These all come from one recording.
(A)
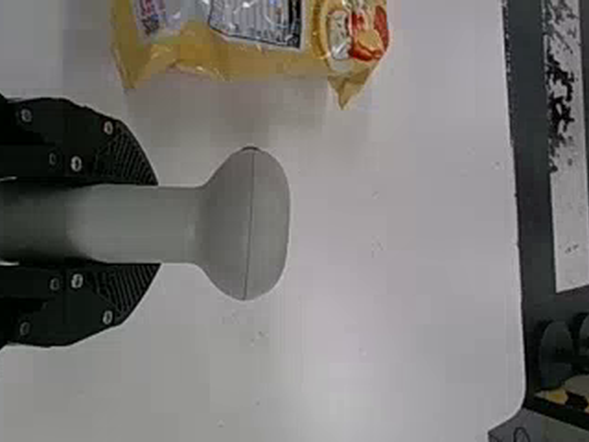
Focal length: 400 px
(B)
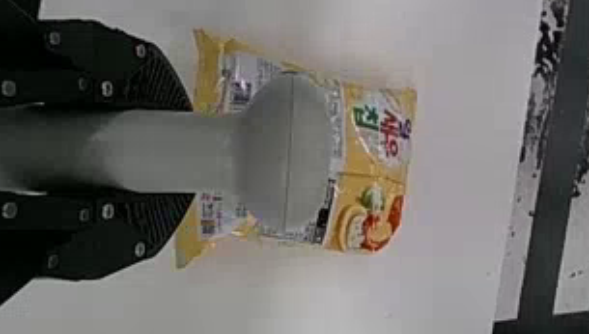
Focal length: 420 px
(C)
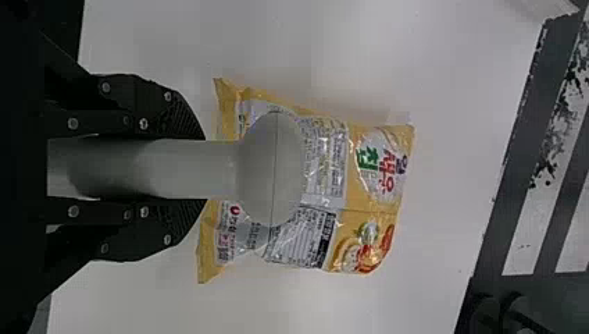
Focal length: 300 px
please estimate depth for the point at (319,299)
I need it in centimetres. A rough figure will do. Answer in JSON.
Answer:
{"answer_cm": 40}
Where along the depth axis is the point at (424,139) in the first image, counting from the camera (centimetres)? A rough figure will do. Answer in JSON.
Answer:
{"answer_cm": 44}
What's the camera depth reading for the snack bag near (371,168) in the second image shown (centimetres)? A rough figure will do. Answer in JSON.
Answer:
{"answer_cm": 36}
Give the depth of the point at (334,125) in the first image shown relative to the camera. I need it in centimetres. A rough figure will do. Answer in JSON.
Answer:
{"answer_cm": 37}
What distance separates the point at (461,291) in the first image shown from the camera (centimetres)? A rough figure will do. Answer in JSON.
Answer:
{"answer_cm": 46}
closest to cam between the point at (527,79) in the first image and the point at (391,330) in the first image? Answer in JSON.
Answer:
{"answer": "point at (391,330) in the first image"}
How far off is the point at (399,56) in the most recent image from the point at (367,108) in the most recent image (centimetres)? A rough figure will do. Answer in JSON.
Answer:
{"answer_cm": 8}
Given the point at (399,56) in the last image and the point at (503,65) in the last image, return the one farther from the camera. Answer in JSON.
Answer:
{"answer": "point at (503,65) in the last image"}
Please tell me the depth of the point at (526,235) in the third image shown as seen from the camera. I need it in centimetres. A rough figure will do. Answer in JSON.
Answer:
{"answer_cm": 208}
